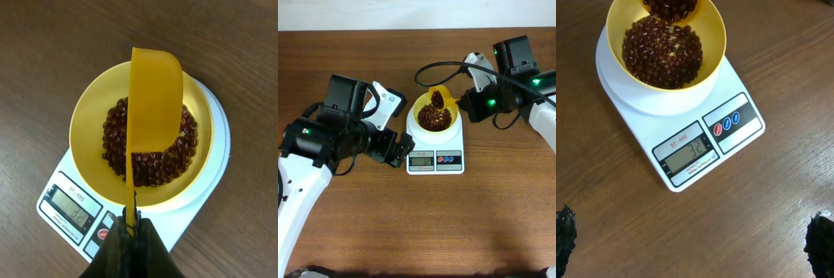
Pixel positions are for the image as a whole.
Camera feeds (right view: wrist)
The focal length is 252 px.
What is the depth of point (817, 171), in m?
0.363
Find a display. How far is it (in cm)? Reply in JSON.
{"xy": [688, 154], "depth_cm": 30.7}
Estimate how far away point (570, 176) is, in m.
0.293
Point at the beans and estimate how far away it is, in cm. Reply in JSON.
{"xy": [662, 50], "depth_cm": 28.1}
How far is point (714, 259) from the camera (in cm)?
31.8
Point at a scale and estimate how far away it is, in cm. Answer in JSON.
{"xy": [745, 92], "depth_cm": 33.0}
